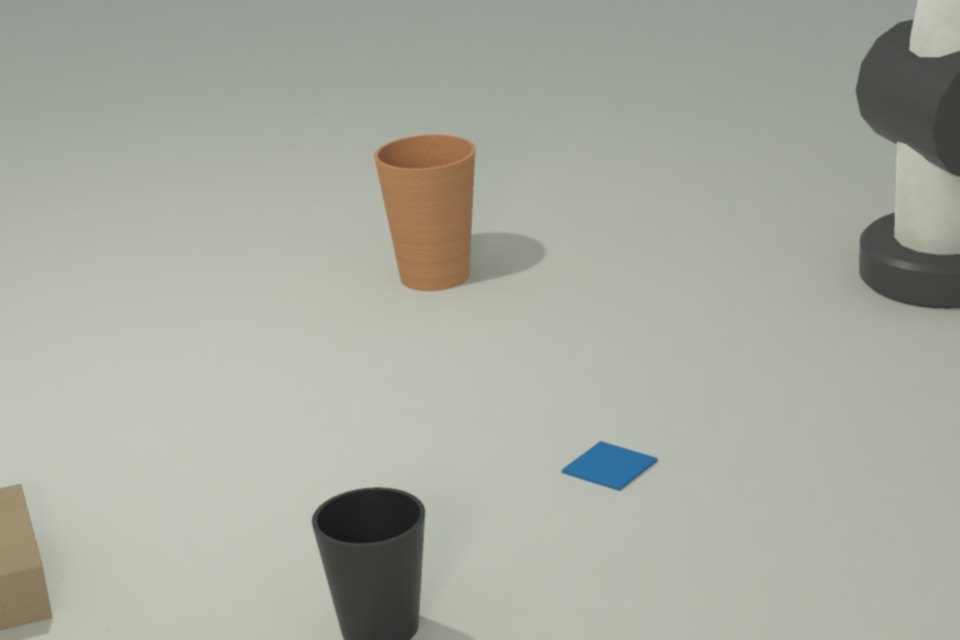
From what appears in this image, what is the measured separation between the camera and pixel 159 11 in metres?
2.386

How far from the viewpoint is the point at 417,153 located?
62.29 inches

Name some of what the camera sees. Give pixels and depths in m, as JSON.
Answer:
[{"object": "tile", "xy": [609, 465], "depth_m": 1.282}]

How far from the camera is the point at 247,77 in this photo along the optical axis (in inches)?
83.38

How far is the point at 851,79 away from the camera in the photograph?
1.978 m

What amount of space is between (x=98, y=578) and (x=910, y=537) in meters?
0.502

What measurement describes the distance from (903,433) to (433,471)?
31.8 cm

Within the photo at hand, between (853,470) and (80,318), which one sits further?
(80,318)

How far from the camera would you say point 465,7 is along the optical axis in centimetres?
231.4

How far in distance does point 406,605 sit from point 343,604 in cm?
3.6

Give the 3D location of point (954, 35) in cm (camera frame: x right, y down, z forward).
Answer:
(34.7, -20.8, 141.3)

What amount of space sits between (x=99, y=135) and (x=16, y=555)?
0.884 metres

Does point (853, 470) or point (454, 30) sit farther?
point (454, 30)

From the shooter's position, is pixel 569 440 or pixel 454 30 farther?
pixel 454 30

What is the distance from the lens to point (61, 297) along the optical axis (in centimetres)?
160.2

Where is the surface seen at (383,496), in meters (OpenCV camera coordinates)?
(-0.056, 0.103, 1.126)

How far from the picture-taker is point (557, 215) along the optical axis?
66.74 inches

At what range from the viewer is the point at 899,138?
1.464 meters
